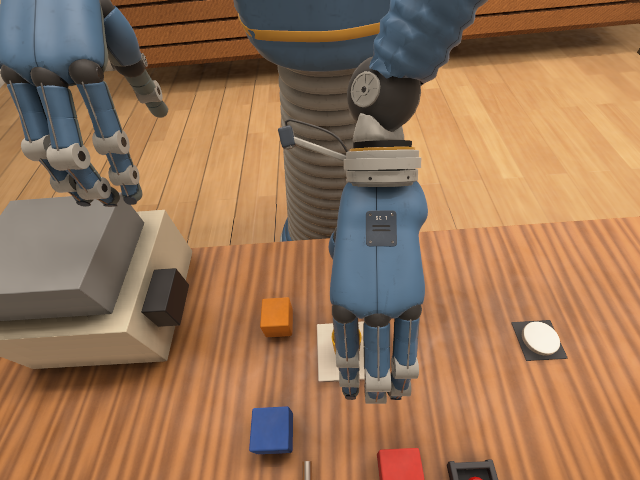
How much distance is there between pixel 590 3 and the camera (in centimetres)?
233.9

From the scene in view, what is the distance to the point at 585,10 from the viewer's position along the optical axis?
2.373 metres

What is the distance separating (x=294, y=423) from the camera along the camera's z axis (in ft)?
1.744

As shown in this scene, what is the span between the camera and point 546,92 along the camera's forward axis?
242.4cm

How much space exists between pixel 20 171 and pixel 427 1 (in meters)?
2.961

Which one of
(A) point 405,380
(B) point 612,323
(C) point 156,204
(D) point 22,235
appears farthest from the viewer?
(C) point 156,204

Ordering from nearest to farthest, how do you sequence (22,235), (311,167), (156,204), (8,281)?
(8,281) < (22,235) < (311,167) < (156,204)

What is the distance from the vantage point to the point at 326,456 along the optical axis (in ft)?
1.648

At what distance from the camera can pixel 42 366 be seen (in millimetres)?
603

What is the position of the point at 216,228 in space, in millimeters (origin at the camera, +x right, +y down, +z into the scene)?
(-578, -64, 1887)

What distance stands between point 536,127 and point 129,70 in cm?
247.3

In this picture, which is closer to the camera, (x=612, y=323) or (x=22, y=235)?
(x=22, y=235)

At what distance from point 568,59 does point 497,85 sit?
2.311 feet

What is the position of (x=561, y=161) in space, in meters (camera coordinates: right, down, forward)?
(1.432, -0.465, 2.004)

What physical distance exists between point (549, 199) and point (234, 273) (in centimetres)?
184.6

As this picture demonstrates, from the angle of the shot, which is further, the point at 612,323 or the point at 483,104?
the point at 483,104

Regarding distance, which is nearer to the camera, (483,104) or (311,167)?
(311,167)

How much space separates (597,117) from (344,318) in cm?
272.5

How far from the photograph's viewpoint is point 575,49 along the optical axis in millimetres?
2745

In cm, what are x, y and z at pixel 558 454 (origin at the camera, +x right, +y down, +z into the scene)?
(34.1, 30.7, 48.4)

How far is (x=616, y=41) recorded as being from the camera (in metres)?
2.773

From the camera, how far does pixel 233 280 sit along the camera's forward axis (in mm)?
695

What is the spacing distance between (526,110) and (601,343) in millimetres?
2251
